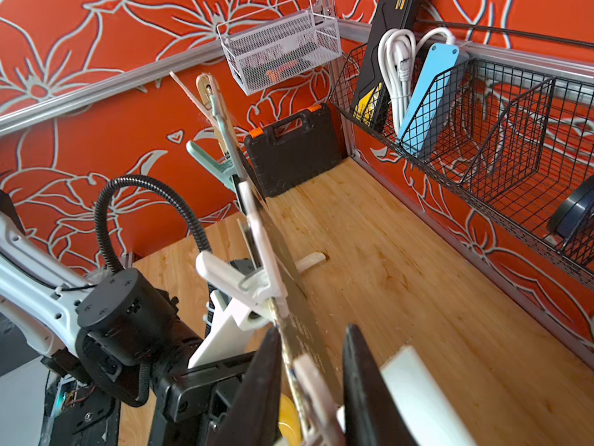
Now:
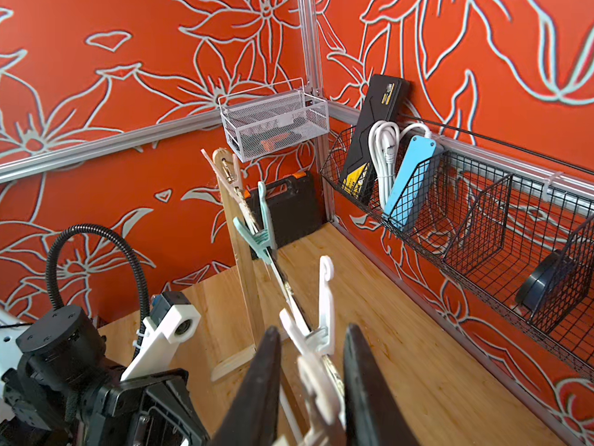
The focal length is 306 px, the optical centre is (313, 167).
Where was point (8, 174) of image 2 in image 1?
[21, 121]
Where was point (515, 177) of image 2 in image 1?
[559, 82]
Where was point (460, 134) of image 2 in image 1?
[491, 36]
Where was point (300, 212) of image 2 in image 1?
[317, 147]
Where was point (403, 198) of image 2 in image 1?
[417, 119]
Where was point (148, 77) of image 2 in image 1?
[139, 8]
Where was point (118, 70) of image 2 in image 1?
[106, 2]
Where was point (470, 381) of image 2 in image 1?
[493, 312]
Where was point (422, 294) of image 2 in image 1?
[447, 225]
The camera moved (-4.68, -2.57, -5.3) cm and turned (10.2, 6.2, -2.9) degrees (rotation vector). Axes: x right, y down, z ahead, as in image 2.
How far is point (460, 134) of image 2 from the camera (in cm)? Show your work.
In image 1: (491, 36)
Lens distortion: small, but non-square pixels can throw off triangulation
Estimated depth: about 53.6 cm
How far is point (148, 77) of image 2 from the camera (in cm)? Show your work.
In image 1: (139, 8)
Lens distortion: small, but non-square pixels can throw off triangulation
Estimated depth: about 72.2 cm
